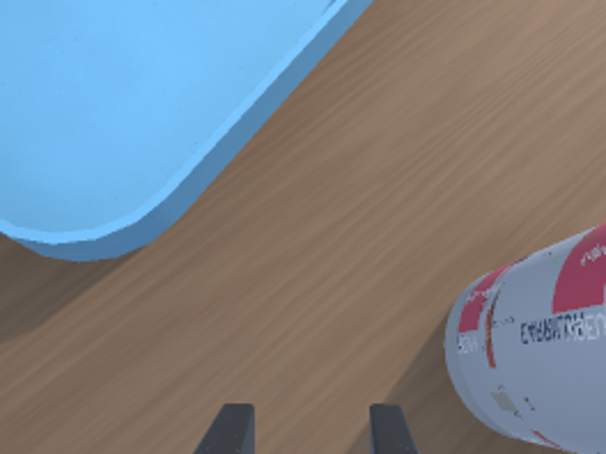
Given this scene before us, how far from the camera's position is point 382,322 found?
0.22m

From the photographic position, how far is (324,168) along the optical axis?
0.775 ft

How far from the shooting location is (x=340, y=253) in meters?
0.23

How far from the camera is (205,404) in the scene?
21.1 cm
